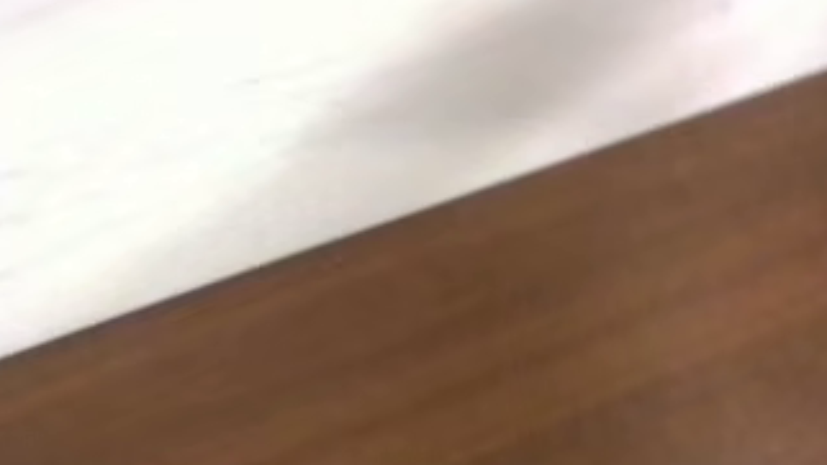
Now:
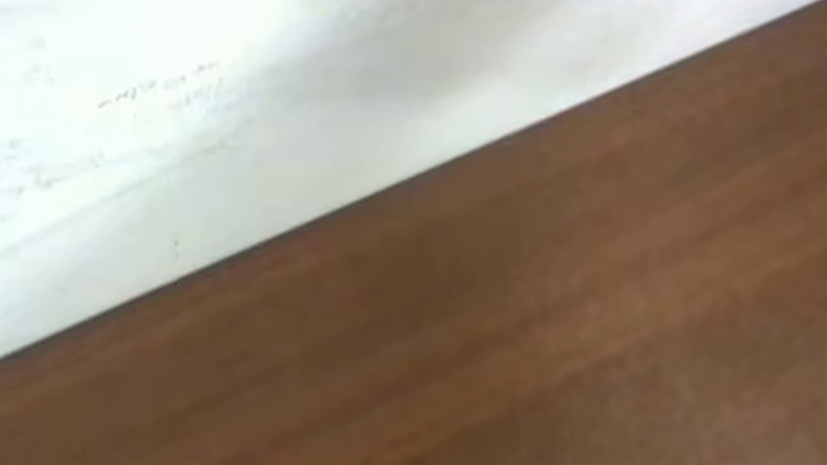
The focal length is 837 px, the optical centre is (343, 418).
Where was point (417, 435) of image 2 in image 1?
[481, 436]
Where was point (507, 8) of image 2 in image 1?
[601, 34]
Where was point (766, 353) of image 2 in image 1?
[815, 383]
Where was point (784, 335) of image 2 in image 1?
out of view
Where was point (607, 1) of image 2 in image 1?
[689, 36]
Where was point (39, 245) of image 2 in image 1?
[140, 221]
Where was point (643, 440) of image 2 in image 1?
[697, 457]
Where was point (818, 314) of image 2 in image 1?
out of view
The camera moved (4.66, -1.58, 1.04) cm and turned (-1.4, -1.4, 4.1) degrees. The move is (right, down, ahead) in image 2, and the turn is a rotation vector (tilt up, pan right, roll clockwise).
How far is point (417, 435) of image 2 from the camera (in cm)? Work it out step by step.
In image 1: (481, 436)
Lens distortion: small
Corrected for the turn = (481, 436) rotated by (1.4, 1.4, -4.1) degrees = (502, 405)
Shift in x = 502 - 417 = 85 px
Pixels from centre = 502 - 343 = 159 px
Depth = (focal length * move right - pixels from centre * move ahead) / shift = (837 * 4.66 - 159 * 1.04) / 85 = (3900.42 - 165.36) / 85 = 3735.06 / 85 = 43.9 cm
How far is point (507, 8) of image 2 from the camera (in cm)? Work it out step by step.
In image 1: (601, 34)
Lens distortion: small
Corrected for the turn = (601, 34) rotated by (1.4, 1.4, -4.1) degrees = (597, -13)
Shift in x = 597 - 507 = 90 px
Pixels from centre = 597 - 343 = 254 px
Depth = (focal length * move right - pixels from centre * move ahead) / shift = (837 * 4.66 - 254 * 1.04) / 90 = (3900.42 - 264.16) / 90 = 3636.26 / 90 = 40.4 cm
